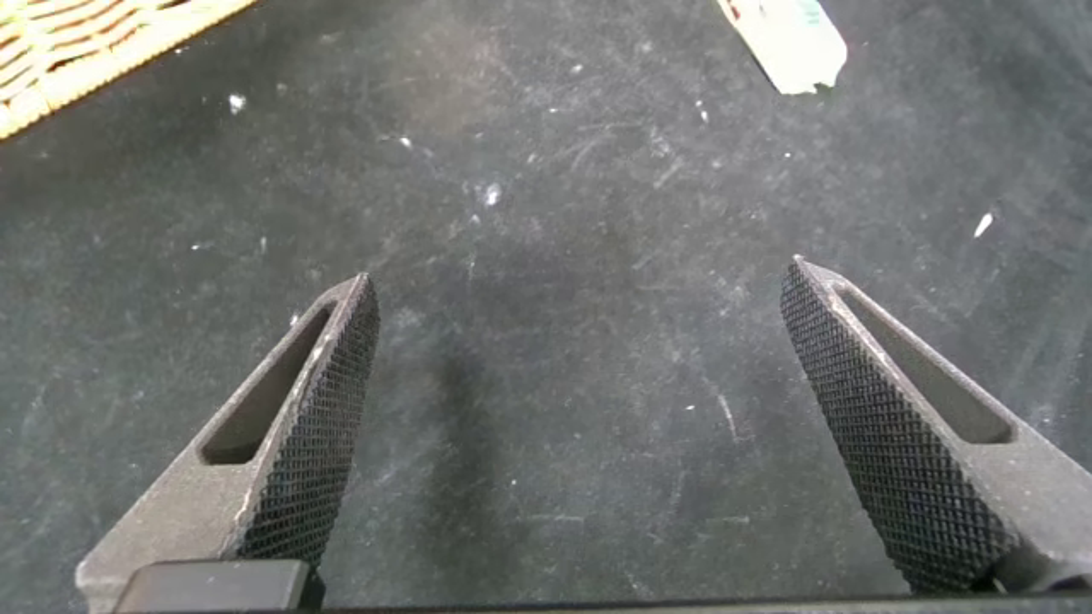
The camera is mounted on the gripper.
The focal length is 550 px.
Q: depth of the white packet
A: 0.250 m
